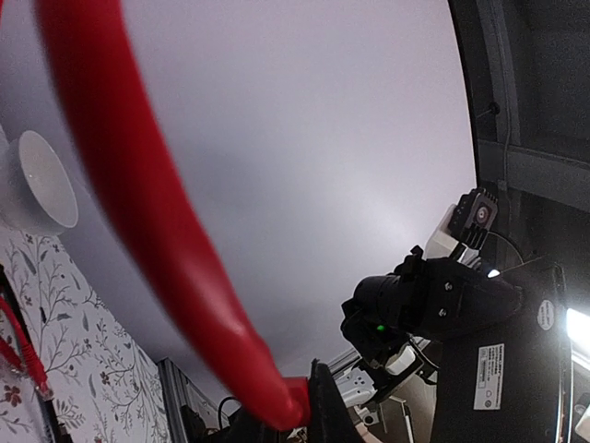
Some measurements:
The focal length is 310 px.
1. How far is pixel (544, 88) from where the picture was taken? (in cm) A rough figure will do. Tell me briefly.
The range from the camera to pixel (544, 88) is 181 centimetres.
2. How far is pixel (273, 337) from where the picture was taken? (in cm) A rough figure will do. Tell me briefly.
The range from the camera to pixel (273, 337) is 66 centimetres.
3. How far is pixel (123, 320) from where the picture was taken? (in cm) A rough figure will do. Tell me briefly.
The range from the camera to pixel (123, 320) is 49 centimetres.
4. How far is pixel (225, 142) from where the picture was taken? (in cm) A rough figure will do. Tell me briefly.
The range from the camera to pixel (225, 142) is 49 centimetres.
5. How far is pixel (336, 362) from where the picture was taken? (in cm) A rough figure will do. Tell me briefly.
The range from the camera to pixel (336, 362) is 76 centimetres.
6. How far is pixel (458, 341) from where the picture was taken? (in cm) A rough figure will do. Tell me briefly.
The range from the camera to pixel (458, 341) is 21 centimetres.
